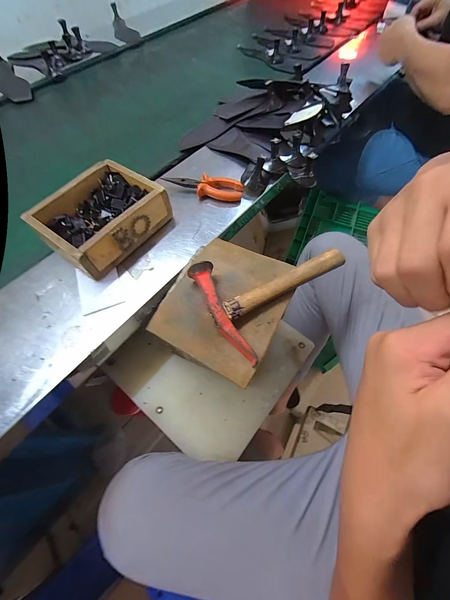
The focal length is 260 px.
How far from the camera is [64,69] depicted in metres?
0.796

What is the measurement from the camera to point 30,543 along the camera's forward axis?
2.668ft

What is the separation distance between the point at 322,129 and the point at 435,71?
21.0 centimetres

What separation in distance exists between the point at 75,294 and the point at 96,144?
16.43 inches

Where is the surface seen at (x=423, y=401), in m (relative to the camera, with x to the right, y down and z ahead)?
(0.094, 0.048, 0.121)

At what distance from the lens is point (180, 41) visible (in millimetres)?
891

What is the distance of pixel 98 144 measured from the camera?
1.985ft

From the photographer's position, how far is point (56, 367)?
349mm

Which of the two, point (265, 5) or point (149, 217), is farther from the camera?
point (265, 5)

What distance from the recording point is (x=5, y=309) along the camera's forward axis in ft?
1.283

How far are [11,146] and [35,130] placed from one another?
71mm

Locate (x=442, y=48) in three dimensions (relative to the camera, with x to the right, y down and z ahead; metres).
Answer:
(0.409, -0.472, 0.482)

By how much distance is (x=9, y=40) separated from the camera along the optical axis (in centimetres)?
142.2

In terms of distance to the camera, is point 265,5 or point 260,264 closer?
point 260,264

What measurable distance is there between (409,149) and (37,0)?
6.251 ft

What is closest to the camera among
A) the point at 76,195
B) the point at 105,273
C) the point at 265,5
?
the point at 105,273

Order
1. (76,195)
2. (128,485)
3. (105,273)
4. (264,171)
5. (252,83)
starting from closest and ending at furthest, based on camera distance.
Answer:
(128,485) → (105,273) → (76,195) → (264,171) → (252,83)

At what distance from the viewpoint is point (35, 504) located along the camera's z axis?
840 mm

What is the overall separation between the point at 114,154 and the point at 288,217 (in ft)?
2.584

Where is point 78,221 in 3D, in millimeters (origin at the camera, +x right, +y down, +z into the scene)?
(-251, -133, 439)

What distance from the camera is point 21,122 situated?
2.176 feet

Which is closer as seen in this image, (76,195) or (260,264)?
(260,264)

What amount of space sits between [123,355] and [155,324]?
186mm
